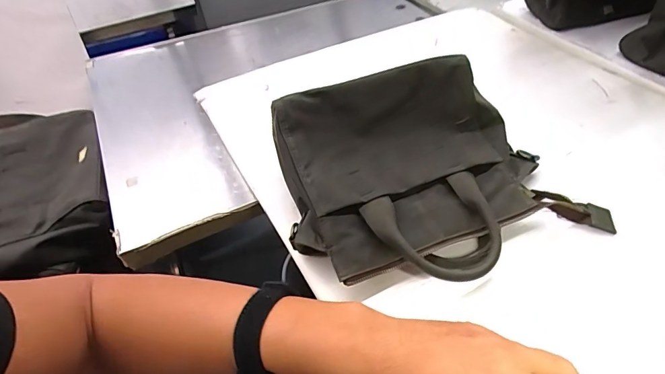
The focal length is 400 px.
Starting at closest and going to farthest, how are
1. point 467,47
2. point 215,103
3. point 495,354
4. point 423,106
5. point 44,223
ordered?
point 495,354 → point 423,106 → point 44,223 → point 215,103 → point 467,47

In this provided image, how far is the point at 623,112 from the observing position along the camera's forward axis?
1.896ft

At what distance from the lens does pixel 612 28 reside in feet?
2.454

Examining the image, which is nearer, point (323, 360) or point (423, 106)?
point (323, 360)

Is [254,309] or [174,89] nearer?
[254,309]

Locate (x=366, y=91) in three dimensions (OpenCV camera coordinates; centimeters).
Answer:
(3.8, -10.7, 44.5)

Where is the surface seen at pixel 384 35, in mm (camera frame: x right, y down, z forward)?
(102, -294, 774)

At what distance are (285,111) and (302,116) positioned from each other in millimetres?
19

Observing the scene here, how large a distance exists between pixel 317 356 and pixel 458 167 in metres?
0.273

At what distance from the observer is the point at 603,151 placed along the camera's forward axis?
0.519 metres

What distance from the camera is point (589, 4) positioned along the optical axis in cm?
71.6

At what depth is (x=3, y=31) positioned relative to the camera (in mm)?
920

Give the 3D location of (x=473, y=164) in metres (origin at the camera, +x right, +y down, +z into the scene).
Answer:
(0.157, -0.025, 0.443)

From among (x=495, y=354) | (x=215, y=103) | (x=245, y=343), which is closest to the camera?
(x=495, y=354)

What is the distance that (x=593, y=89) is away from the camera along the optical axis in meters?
0.620

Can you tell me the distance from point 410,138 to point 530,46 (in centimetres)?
43.5

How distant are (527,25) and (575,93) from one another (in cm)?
23.5

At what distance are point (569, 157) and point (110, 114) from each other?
81.6 cm

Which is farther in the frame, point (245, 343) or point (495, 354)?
point (245, 343)

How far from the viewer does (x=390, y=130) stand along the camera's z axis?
0.454 m

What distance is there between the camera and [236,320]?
277 mm

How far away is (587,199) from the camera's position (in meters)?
0.462

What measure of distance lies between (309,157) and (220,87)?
0.320 m
